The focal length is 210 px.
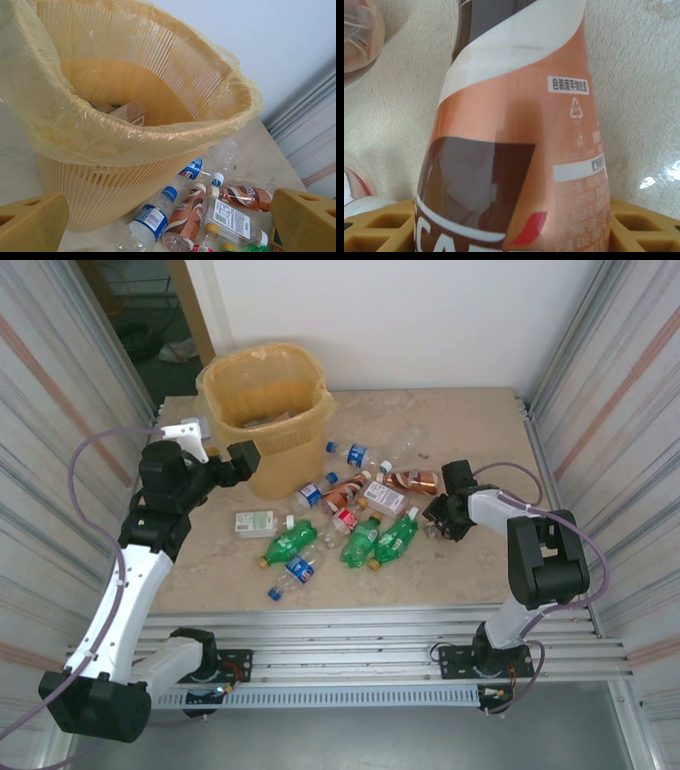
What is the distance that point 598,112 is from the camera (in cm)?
8.2

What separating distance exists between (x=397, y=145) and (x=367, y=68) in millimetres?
50

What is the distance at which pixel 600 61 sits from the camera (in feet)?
0.254

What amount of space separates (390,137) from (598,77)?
0.107 m

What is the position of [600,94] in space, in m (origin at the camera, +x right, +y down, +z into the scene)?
(0.034, -0.012, 0.080)

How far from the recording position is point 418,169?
0.113m

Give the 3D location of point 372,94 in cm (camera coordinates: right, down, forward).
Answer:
(-7.3, -1.7, 10.9)

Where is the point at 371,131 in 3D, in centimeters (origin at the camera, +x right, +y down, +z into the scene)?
(-7.9, 0.3, 11.5)

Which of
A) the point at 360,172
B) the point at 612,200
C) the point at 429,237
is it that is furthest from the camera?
the point at 360,172

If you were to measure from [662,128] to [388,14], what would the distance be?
0.414 feet

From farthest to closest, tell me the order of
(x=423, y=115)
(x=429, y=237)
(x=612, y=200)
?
(x=423, y=115)
(x=612, y=200)
(x=429, y=237)

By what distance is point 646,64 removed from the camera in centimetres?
7.4

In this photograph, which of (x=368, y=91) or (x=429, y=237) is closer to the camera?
(x=429, y=237)

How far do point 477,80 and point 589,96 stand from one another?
0.032 m

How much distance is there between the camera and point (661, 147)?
0.259 feet

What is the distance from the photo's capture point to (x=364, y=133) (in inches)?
4.61

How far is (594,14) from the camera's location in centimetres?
7.4

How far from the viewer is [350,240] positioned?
0.057 meters

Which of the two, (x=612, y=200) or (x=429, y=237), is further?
(x=612, y=200)

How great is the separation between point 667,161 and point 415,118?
0.369 ft

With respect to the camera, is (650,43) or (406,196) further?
(406,196)

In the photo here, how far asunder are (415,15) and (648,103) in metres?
0.103

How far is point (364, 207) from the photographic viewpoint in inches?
3.68
